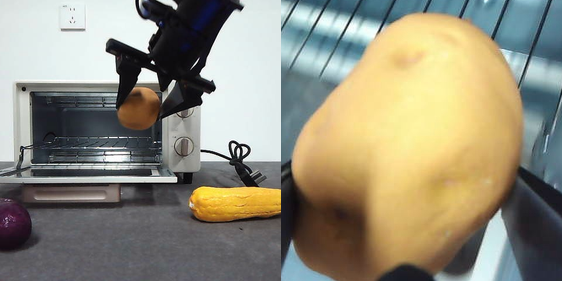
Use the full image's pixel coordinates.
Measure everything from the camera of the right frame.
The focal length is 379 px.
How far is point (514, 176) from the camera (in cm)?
10.7
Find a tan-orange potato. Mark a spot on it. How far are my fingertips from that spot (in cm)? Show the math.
Where the fingertips would meet: pixel (400, 167), depth ≈ 13.4 cm
Tan-orange potato: pixel (411, 147), depth ≈ 8.8 cm
Ahead = object depth − fingertip depth = 8.8 − 13.4 = -4.6 cm
Right of the fingertips ≈ 0.3 cm
Down from the fingertips ≈ -1.4 cm
Total distance = √(ahead² + right² + down²) = √((-4.6)² + 0.3² + (-1.4)²) = 4.8 cm
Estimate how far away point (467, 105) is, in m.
0.094
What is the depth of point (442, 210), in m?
0.091
